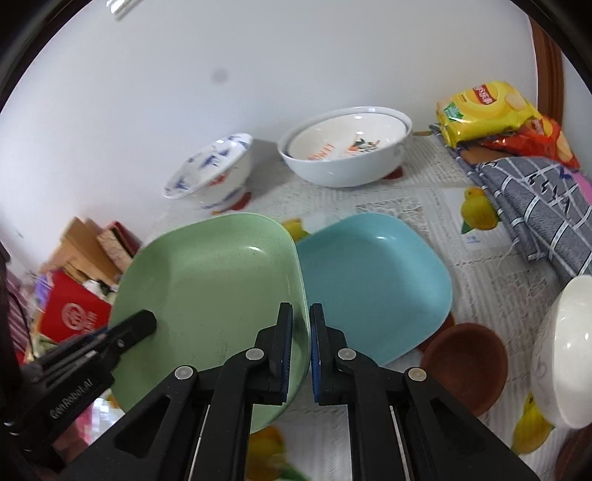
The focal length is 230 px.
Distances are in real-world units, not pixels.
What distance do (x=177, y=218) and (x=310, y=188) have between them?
0.288 m

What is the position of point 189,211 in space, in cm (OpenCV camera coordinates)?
(-22.5, -8.4, 42.2)

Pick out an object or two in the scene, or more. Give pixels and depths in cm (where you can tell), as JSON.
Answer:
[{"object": "white bowls", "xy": [346, 152]}, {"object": "blue plate", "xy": [374, 281], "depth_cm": 20.3}]

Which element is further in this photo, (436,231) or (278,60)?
(278,60)

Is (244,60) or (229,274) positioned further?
(244,60)

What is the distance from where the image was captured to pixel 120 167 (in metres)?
0.443

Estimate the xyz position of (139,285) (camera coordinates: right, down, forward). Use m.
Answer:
(-0.130, 0.027, 0.150)

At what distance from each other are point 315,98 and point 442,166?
0.245 metres

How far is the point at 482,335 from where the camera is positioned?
0.118 meters

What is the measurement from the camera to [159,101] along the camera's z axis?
330mm

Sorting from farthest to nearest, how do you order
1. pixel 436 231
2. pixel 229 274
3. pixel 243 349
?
pixel 436 231 → pixel 229 274 → pixel 243 349

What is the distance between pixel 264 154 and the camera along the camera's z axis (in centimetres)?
43.3

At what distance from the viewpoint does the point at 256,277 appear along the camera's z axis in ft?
0.492

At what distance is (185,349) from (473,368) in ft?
0.703

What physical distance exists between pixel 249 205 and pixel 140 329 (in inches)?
10.55

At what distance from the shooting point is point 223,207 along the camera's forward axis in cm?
36.9

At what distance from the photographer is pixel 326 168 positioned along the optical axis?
0.811 feet

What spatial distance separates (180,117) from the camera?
0.364m
